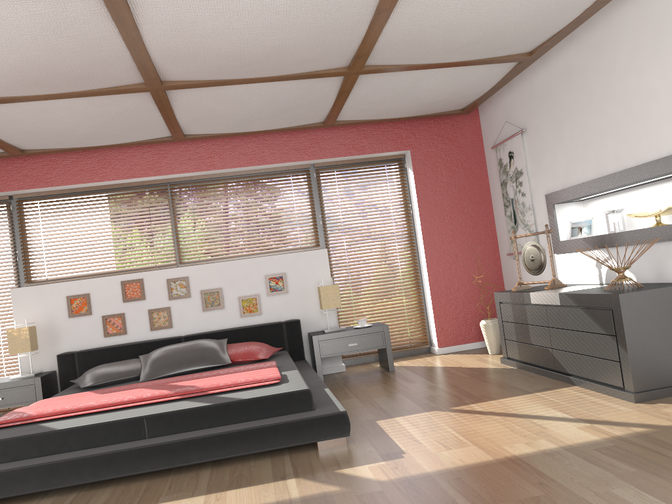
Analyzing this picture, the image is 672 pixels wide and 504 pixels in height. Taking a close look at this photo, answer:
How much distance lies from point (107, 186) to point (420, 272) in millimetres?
3263

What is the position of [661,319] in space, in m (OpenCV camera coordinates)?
(1.85, 0.39, 3.30)

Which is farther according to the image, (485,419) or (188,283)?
(188,283)

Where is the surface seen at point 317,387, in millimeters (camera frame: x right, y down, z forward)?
(-123, 921, 3954)

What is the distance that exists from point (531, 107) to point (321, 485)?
378cm

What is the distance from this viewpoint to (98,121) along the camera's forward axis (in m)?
4.43

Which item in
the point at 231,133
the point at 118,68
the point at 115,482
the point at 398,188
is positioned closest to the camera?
the point at 115,482

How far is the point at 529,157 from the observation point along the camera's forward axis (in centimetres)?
518

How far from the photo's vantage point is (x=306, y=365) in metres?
5.04

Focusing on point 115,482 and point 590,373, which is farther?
point 590,373

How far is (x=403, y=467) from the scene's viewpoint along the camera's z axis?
106 inches

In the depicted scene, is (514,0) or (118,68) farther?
(118,68)

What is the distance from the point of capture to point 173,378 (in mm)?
4168

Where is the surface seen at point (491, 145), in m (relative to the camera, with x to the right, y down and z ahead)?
(1.58, -1.08, 5.90)

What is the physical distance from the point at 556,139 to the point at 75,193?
175 inches

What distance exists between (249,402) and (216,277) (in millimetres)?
2435

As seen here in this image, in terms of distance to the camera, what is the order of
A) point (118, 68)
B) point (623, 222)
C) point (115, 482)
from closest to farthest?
point (115, 482), point (118, 68), point (623, 222)

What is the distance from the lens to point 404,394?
4256mm

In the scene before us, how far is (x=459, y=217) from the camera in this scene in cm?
600

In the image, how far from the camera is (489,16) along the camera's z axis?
3.44 meters

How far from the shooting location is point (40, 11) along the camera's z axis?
278 centimetres

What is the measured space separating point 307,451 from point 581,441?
138cm

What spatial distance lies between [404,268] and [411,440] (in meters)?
3.09
